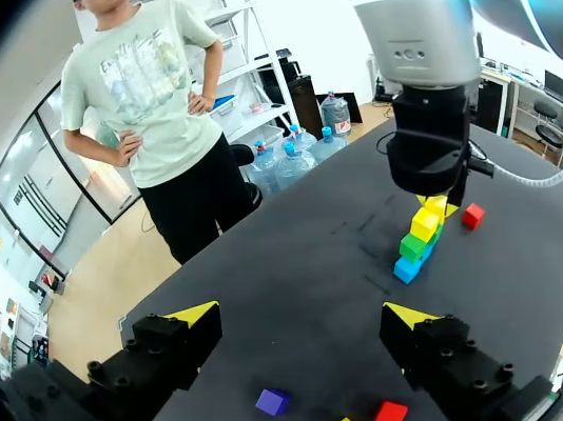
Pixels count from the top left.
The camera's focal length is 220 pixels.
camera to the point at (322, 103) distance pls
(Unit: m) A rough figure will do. 2.0 meters
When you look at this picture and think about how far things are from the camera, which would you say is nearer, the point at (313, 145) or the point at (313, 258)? the point at (313, 258)
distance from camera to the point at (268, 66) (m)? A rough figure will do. 1.5 meters
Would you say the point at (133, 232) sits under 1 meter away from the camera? nope
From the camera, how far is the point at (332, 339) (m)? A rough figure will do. 0.3 meters
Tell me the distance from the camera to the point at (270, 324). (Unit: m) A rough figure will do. 0.3 meters
